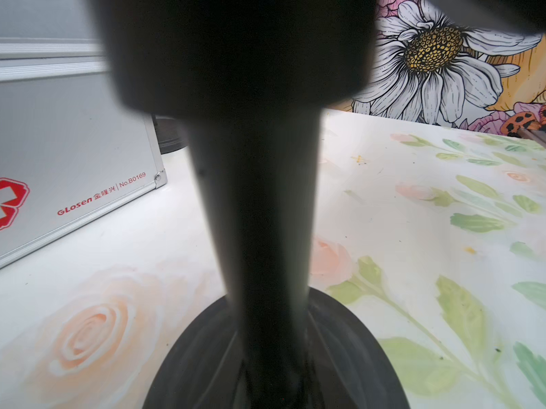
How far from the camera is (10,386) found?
11.7 centimetres

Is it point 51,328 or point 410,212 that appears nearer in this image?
point 51,328

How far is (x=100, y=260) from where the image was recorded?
0.178m

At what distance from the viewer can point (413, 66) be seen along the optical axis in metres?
0.506

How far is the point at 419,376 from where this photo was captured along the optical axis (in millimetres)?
119

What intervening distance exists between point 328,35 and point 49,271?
22.7cm

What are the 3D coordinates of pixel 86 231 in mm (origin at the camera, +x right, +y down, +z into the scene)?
(-159, 21, 203)

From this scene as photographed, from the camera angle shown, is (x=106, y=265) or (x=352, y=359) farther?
(x=106, y=265)

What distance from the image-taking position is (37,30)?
5.68 inches

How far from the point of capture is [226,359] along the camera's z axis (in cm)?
7.2

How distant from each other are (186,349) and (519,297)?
0.220m

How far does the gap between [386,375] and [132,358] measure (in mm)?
133

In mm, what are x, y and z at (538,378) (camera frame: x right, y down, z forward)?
(139, 85, 119)

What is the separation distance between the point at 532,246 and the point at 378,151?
20.7cm

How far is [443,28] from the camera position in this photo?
1.492 ft

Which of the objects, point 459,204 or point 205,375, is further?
point 459,204

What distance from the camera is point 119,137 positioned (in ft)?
0.672

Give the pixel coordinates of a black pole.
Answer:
(259,212)
